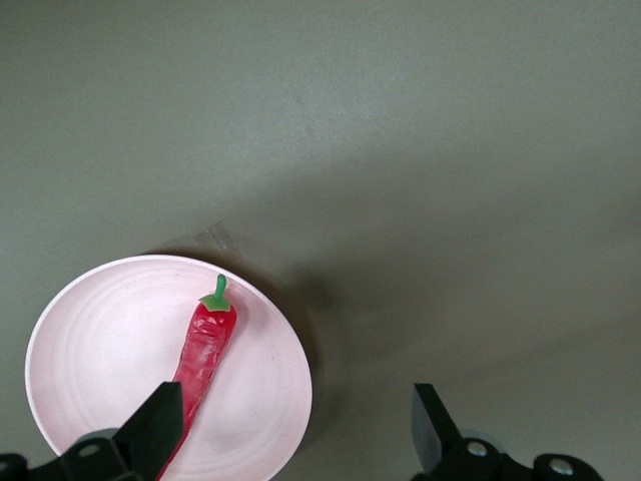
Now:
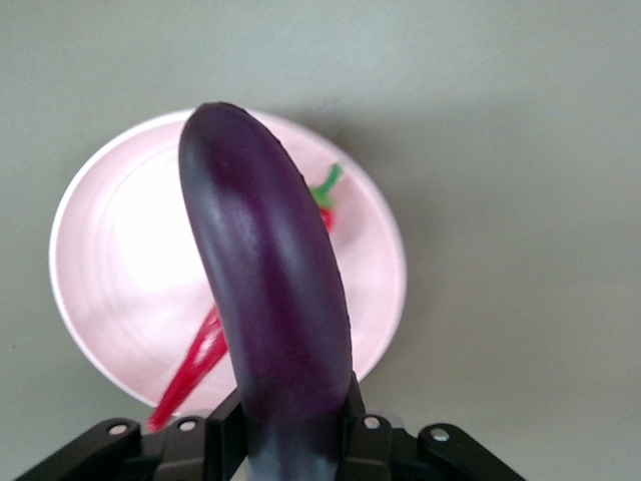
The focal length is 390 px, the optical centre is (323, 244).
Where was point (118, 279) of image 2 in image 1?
[88, 399]
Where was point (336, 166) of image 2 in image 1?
[222, 276]
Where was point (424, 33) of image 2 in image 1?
[270, 161]
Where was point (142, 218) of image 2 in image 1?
[97, 348]
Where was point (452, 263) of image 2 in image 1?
[357, 327]
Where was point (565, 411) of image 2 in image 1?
[517, 438]
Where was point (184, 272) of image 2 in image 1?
[139, 382]
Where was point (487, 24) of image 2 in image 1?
[316, 142]
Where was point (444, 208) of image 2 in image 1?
[334, 285]
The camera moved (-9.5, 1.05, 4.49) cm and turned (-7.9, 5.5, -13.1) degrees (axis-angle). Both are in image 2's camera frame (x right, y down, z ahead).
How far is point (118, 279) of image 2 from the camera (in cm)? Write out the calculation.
Match in image 1: (88, 399)
Lens distortion: small
Corrected for the turn = (88, 399) rotated by (7.9, -5.5, 13.1) degrees = (19, 286)
Disparity in x = 19 - 118 = -99 px
Pixels from centre = 19 - 323 = -304 px
Depth = (focal length · move right - pixels from centre · move ahead) / disparity = (390 · (-9.5) - (-304) · 4.49) / (-99) = (-3705 - (-1364.96)) / (-99) = -2340.04 / (-99) = 23.6 cm
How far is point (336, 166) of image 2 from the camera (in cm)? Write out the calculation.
Match in image 1: (222, 276)
Lens distortion: small
Corrected for the turn = (222, 276) rotated by (7.9, -5.5, 13.1) degrees = (182, 194)
Disparity in x = 182 - 336 = -154 px
Pixels from centre = 182 - 323 = -141 px
Depth = (focal length · move right - pixels from centre · move ahead) / disparity = (390 · (-9.5) - (-141) · 4.49) / (-154) = (-3705 - (-633.09)) / (-154) = -3071.91 / (-154) = 19.9 cm
